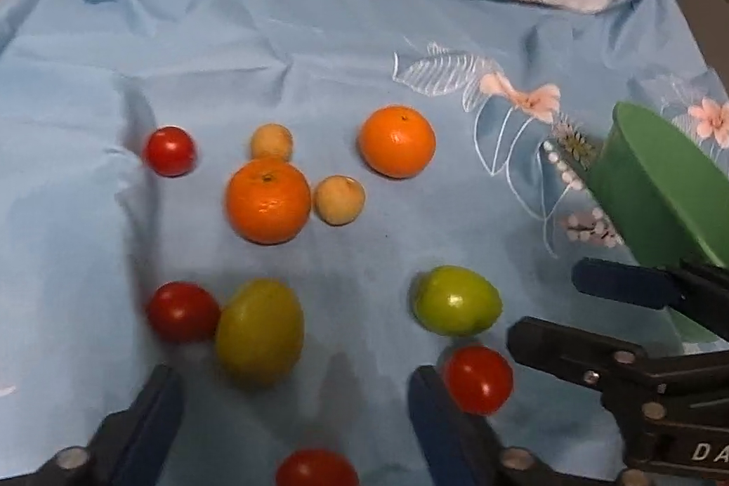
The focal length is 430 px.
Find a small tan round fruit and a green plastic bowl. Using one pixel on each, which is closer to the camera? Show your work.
Small tan round fruit: pixel (338, 196), depth: about 20.1 cm
Green plastic bowl: pixel (670, 202), depth: about 16.4 cm
Comparison: 16.4 < 20.1
Closer: green plastic bowl
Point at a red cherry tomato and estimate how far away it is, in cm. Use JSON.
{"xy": [319, 484], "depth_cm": 12.5}
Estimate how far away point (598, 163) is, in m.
0.229
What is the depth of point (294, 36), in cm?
30.3
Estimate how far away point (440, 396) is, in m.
0.098
